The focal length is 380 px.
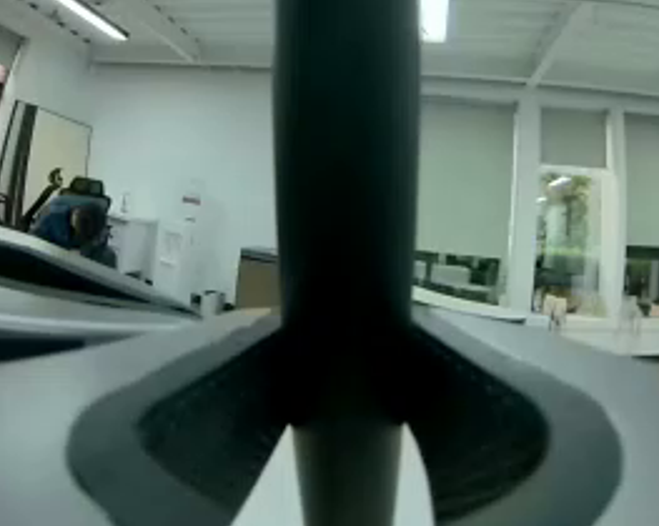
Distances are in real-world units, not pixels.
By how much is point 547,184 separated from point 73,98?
5473mm

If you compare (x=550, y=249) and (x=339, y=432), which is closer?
(x=339, y=432)

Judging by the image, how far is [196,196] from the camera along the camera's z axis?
355.6 centimetres

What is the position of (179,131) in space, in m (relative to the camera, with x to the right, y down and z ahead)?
(-1.693, -1.355, 3.855)

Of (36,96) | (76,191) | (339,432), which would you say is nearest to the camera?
(339,432)

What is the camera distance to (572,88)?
2983 mm

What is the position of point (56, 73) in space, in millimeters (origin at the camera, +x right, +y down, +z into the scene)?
(-3356, -1964, 3595)

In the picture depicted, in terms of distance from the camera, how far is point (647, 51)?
7.260 ft

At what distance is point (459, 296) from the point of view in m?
3.679

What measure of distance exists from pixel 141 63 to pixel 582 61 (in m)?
4.904

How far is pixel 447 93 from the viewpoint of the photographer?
3.287 meters

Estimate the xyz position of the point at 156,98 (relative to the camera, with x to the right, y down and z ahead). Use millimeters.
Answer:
(-2058, -1764, 3882)

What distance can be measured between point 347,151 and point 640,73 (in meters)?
4.215

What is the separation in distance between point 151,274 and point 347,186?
14.412 feet

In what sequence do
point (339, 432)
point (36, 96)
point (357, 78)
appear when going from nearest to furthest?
point (357, 78)
point (339, 432)
point (36, 96)

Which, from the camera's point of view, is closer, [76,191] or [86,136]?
[76,191]

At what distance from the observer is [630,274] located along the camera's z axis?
3179 millimetres

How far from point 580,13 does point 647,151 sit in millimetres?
2000

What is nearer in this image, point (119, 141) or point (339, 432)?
point (339, 432)

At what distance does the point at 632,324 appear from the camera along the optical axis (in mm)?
3082

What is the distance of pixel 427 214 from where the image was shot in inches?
140.47

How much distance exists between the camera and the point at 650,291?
3.154 m

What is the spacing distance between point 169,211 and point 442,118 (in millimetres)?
2885
